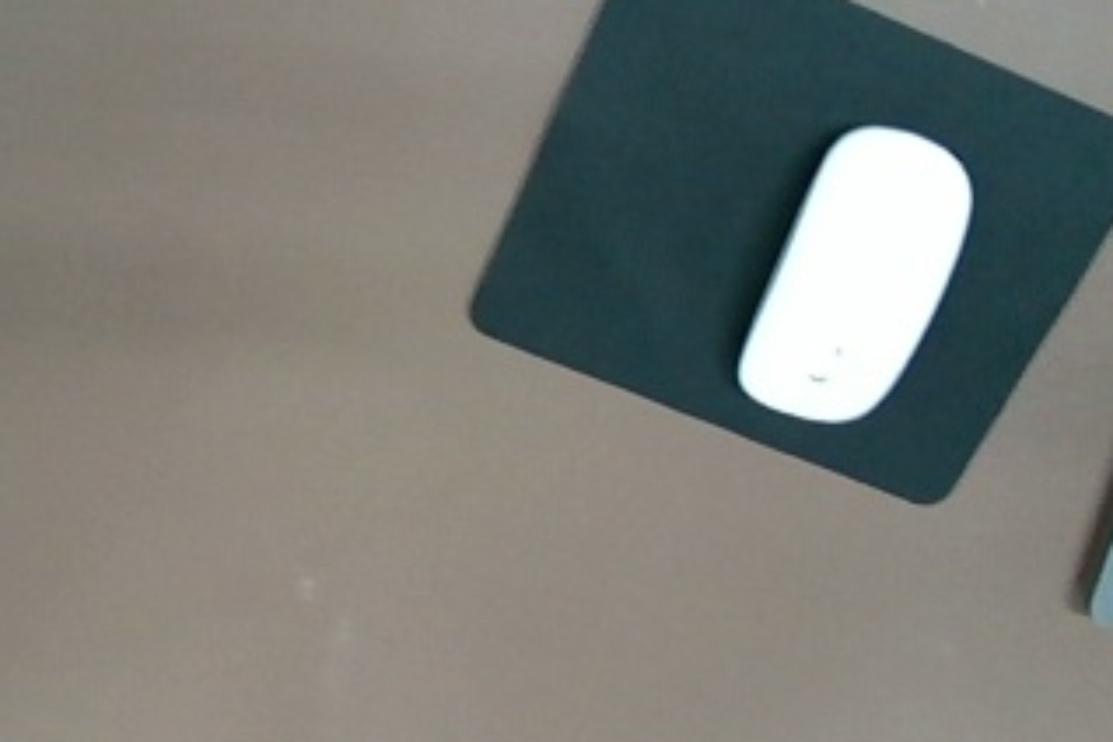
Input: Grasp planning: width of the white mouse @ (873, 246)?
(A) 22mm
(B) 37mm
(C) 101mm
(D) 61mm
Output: D
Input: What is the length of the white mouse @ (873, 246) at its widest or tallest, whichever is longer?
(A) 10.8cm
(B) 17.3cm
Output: A
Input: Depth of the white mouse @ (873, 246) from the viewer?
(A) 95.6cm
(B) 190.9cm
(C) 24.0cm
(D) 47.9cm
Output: D
